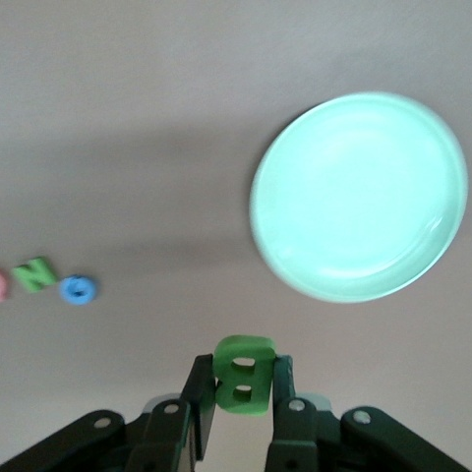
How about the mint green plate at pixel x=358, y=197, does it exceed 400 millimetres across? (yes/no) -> no
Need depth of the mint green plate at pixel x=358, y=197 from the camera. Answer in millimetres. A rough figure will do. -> 372 millimetres
